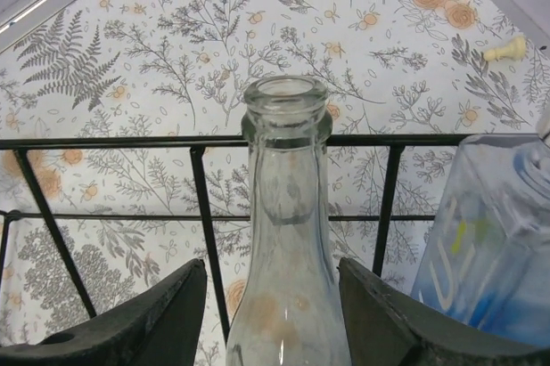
[request] If the rack bar near (21,153) is dragged toward the bottle near (533,271), which side of the rack bar near (21,153) leads, left or right?
[reply] right
[request] If sunlight bounced off a mirror at the bottle near (533,271) and landed on the rack bar near (21,153), which way in the frame would the reflected light travel, right or left?
[reply] left
[request] Suppose a sound pulse were emitted from the camera. Which would it hit later, the rack bar near (21,153) or the bottle near (533,271)?
[reply] the rack bar
[request] Switching sharp focus from the bottle near (533,271) to the rack bar near (21,153), should the focus distance move nearer or farther?
[reply] farther
[request] If the photo were read like a map with north at the top, which of the bottle near (533,271) or the rack bar near (21,153) would be further north?
[reply] the rack bar
